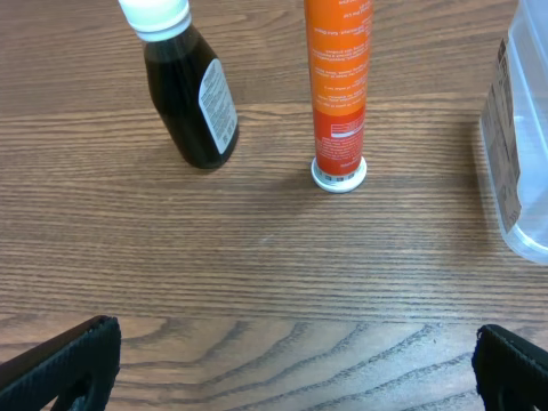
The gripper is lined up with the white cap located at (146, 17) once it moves 6.7 centimetres to the left and 7.6 centimetres up.
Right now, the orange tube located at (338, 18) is 11.3 centimetres from the gripper tips.
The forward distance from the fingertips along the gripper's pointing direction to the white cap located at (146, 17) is 11.7 centimetres.
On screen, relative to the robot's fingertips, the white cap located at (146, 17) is higher.
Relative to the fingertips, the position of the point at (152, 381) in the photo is lower.
